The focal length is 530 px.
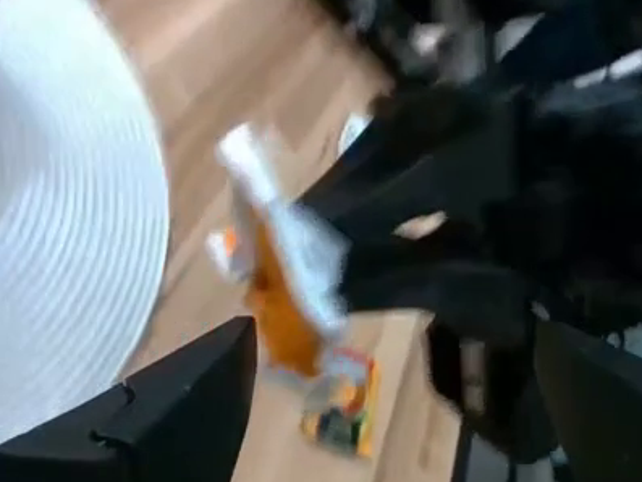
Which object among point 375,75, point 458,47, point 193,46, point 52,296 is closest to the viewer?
point 458,47

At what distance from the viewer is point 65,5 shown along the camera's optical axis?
33.9cm

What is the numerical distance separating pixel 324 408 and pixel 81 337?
0.587 ft

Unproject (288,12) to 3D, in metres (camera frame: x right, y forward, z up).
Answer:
(-0.030, 0.515, 0.221)

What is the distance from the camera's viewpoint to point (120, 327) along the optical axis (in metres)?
0.299

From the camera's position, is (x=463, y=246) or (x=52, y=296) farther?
(x=52, y=296)

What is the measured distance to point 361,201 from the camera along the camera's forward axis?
0.144m

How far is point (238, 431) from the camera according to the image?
0.314ft

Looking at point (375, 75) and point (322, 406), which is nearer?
point (322, 406)

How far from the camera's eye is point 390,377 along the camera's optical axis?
0.453 m

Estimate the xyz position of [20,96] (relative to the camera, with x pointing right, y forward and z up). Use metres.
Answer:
(-0.165, 0.301, 0.079)

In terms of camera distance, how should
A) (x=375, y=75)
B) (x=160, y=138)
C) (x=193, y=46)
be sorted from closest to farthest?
(x=160, y=138) < (x=193, y=46) < (x=375, y=75)

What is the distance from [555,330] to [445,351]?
126mm

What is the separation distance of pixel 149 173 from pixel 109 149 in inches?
1.08

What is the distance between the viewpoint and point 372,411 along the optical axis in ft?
1.381

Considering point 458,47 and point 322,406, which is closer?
point 458,47

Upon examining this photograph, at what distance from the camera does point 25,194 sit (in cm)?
28.6

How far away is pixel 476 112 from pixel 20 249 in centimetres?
24.0

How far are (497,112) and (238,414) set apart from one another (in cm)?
10.1

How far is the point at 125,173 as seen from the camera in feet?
1.090

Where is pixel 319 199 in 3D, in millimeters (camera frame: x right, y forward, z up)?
(0, 155, 12)

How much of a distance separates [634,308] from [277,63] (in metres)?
0.397

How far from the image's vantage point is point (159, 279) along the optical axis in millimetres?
325
